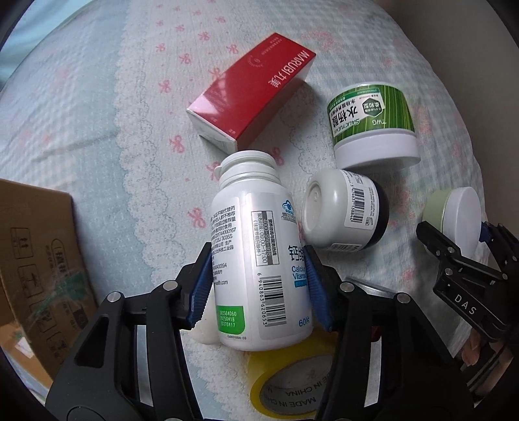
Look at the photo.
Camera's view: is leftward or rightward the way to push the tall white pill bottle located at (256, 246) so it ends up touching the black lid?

rightward

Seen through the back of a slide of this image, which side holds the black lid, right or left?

left

